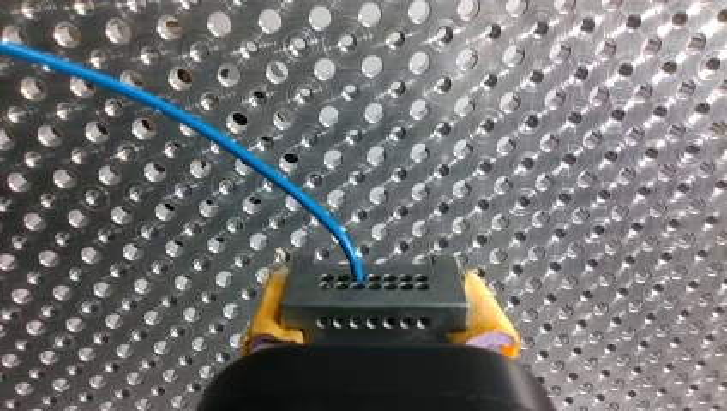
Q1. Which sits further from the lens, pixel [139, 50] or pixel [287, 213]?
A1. Pixel [287, 213].

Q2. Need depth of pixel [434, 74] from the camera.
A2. Around 8.8 inches.

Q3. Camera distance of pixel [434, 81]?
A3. Around 8.9 inches.

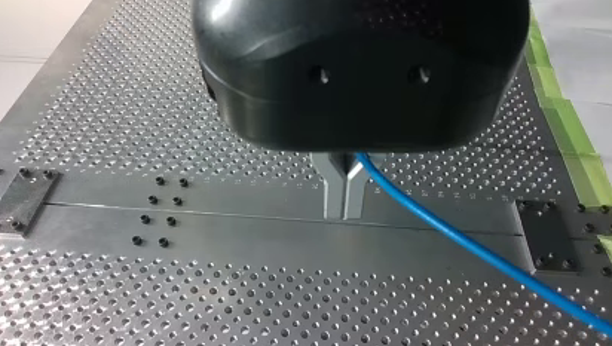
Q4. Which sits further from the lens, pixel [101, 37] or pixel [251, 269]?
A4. Pixel [101, 37].

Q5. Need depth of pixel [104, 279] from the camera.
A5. Around 19.0 inches.

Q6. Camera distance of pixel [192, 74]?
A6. Around 28.7 inches.

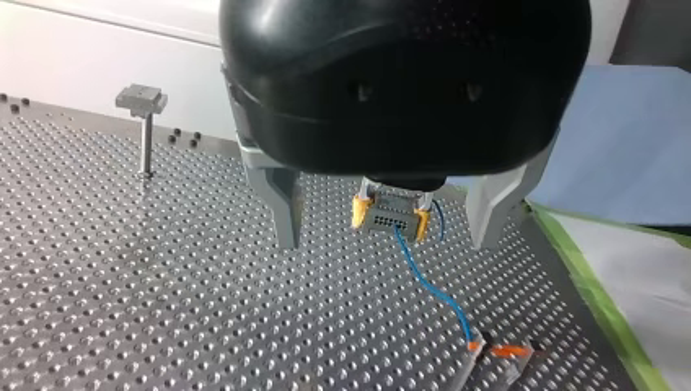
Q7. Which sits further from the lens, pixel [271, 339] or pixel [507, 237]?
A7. Pixel [507, 237].

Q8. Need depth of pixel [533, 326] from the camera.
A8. Around 20.9 inches.

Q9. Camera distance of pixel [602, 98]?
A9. Around 43.6 inches.

